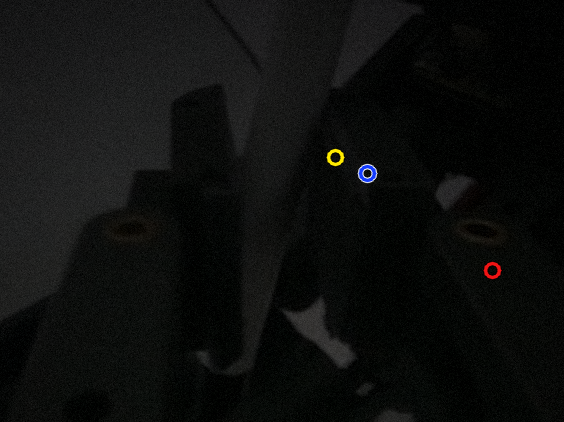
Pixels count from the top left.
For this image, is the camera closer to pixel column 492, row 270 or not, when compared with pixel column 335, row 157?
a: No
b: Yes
b
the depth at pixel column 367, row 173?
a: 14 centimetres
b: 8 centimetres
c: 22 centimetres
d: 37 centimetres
b
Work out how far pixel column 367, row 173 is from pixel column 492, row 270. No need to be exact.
2 centimetres.
